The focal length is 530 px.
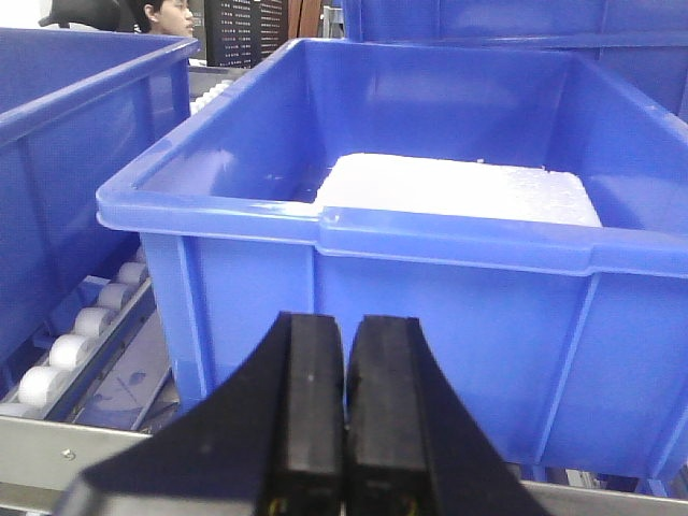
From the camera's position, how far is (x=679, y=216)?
33.6 centimetres

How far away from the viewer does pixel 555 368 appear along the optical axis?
0.28 m

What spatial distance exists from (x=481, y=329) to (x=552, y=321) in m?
0.04

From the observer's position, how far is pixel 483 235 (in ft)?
0.76

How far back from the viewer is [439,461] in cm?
7.2

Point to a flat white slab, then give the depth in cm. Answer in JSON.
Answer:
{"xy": [462, 188], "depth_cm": 49.6}

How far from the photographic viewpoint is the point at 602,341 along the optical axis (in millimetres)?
271

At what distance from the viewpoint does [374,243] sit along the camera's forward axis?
238 mm

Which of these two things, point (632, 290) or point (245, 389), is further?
point (632, 290)

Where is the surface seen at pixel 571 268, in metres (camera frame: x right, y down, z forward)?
(0.105, 0.015, 0.233)

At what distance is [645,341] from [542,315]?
5.3 cm

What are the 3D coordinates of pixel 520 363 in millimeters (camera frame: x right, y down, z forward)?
(102, 70, 287)

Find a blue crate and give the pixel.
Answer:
[430, 215]

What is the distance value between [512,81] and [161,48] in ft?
1.42

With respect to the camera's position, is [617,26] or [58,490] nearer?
[58,490]

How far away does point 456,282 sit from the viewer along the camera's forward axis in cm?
26.4

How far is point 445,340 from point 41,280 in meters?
0.32

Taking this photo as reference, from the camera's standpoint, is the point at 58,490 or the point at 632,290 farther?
the point at 58,490

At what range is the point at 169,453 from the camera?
68 mm
